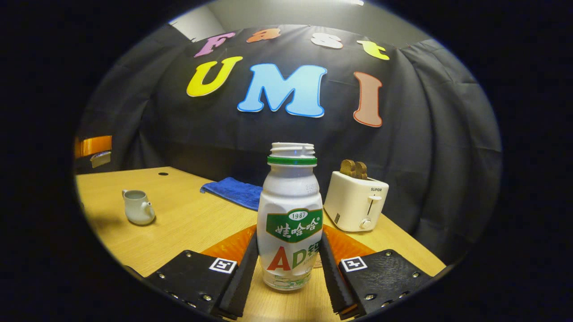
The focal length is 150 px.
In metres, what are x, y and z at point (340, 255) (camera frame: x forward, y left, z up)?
(0.077, -0.037, -0.073)

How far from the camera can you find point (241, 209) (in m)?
0.40

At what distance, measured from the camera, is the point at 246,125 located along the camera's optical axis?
1.695 ft

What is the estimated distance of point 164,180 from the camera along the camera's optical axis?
1.469ft

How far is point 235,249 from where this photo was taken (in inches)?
3.36

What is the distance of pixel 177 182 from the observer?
1.558 feet

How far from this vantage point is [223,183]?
510 millimetres

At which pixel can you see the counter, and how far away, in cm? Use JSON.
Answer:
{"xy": [196, 223], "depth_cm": 26.1}

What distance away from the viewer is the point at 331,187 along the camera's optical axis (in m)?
0.45

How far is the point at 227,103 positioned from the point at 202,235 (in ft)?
1.79

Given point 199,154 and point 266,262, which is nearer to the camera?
point 266,262

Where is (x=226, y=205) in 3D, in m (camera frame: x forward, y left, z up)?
(0.397, 0.187, -0.143)

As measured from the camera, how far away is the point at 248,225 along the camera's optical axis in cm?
31.5

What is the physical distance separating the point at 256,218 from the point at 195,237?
180mm

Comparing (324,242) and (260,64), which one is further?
(260,64)

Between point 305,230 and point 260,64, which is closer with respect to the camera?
point 305,230

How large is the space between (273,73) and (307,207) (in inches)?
24.34

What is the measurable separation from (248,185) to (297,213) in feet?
1.61
